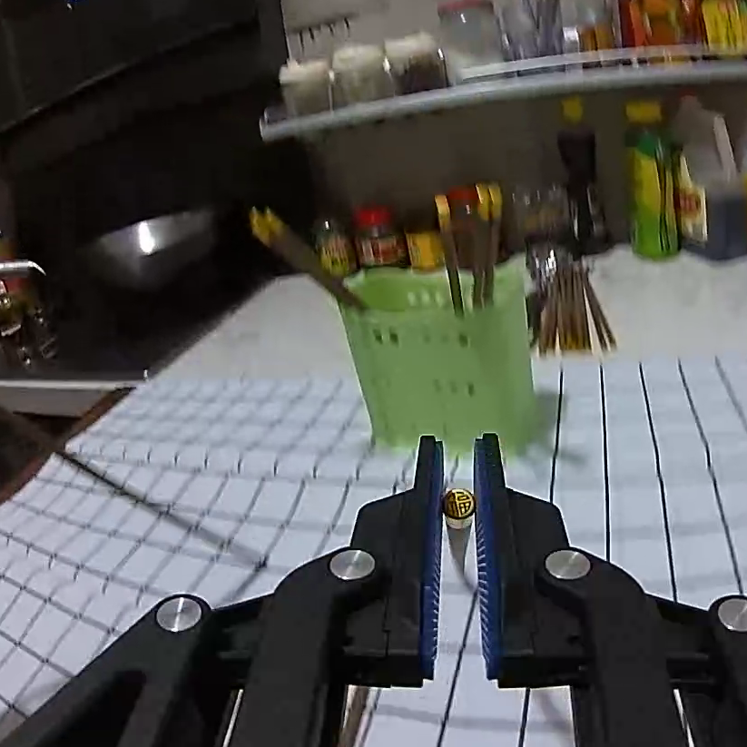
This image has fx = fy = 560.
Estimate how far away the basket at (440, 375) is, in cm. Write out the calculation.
True size ≈ 14.0 cm
Opposite edges: (354, 363), (529, 356)
Size in the image = √((529 − 354)² + (363 − 356)²) = 175 px
Distance from the camera = focal length × true size / size in the image = 560 × 14.0 / 175 = 44.8 cm
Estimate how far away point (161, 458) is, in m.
0.488
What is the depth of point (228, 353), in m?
0.738
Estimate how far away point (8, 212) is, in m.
1.106
